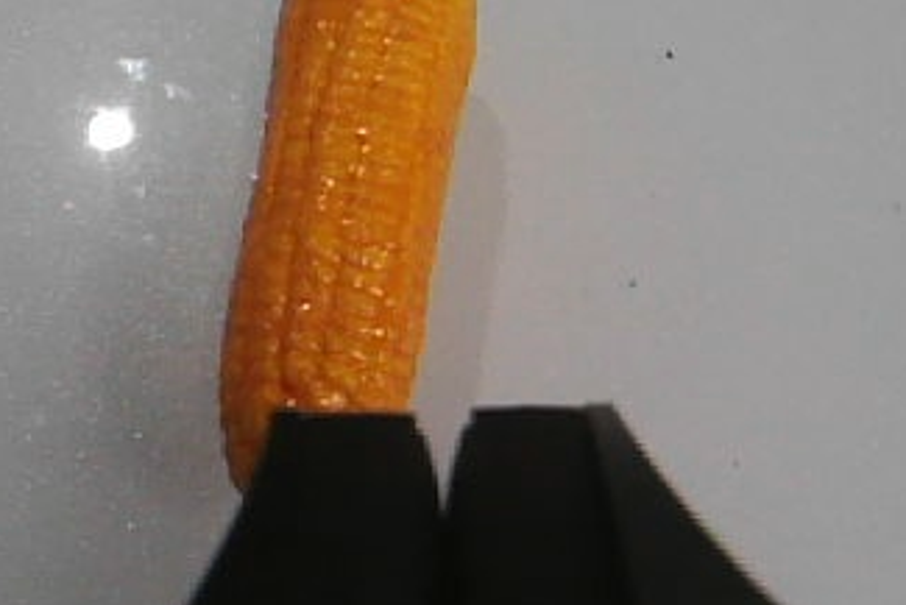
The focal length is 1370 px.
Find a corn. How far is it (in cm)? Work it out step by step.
Position in the image: (372, 57)
Edge pixels: (251, 193), (435, 225)
Span in pixels = sqrt((435 - 251)**2 + (225 - 193)**2) = 187 px
Physical span ~ 3.8 cm
Distance from the camera = focal length * physical span / span in pixels = 1370 * 3.8 / 187 = 27.8 cm
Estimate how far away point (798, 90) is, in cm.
33.8
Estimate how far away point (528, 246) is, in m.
0.312
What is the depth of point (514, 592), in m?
0.090
